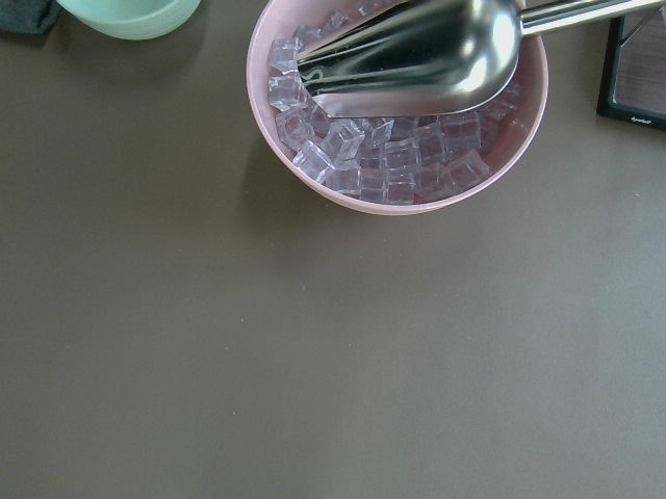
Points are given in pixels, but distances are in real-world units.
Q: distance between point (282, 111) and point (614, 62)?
298 millimeters
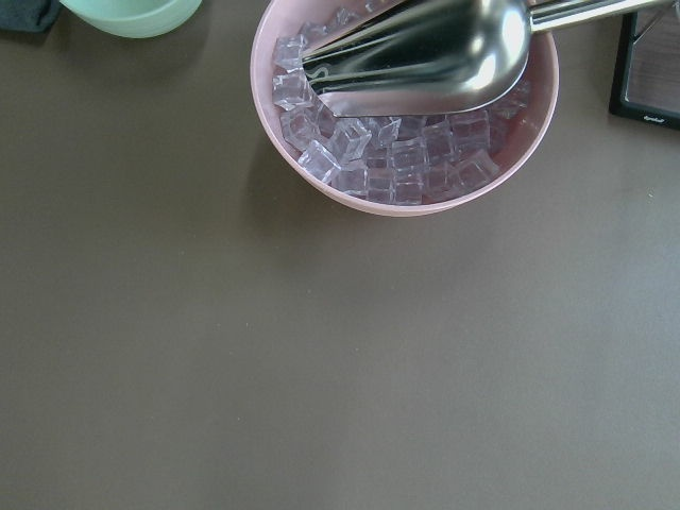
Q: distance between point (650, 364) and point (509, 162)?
199 millimeters
